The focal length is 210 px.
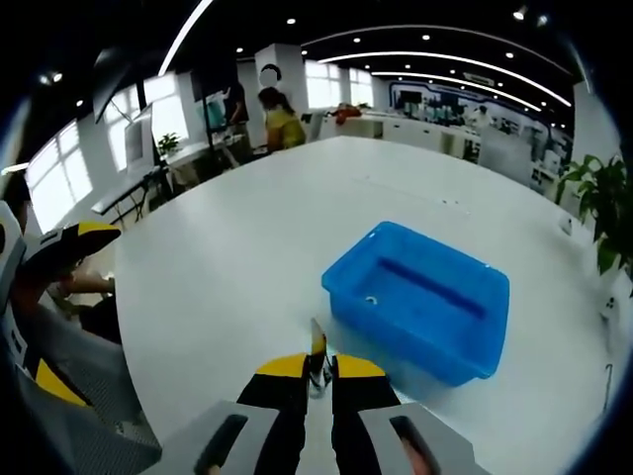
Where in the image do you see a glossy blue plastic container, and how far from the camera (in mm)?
(420,298), 212 mm

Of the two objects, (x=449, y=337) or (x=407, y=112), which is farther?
(x=407, y=112)

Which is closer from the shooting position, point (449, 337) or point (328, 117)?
point (449, 337)

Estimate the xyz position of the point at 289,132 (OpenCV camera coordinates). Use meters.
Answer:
(-0.262, -1.038, 1.590)

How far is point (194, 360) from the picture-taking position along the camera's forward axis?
0.556 feet

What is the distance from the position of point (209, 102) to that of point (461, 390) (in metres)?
2.03

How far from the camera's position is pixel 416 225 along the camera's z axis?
12.82 inches

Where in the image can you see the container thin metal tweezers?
(316, 348)

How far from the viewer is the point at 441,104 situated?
3403mm

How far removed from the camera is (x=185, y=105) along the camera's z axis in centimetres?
271.3

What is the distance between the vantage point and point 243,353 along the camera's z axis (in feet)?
0.59

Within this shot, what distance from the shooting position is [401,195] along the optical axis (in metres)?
0.41

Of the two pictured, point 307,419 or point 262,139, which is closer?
point 307,419

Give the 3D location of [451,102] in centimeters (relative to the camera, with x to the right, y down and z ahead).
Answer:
(307.5, -348.4, 319.4)

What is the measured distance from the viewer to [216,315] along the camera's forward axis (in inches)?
8.51

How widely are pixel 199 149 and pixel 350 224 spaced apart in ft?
6.72

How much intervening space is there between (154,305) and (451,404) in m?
0.37

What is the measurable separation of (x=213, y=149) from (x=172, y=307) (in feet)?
5.64

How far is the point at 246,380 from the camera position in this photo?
15.8 cm
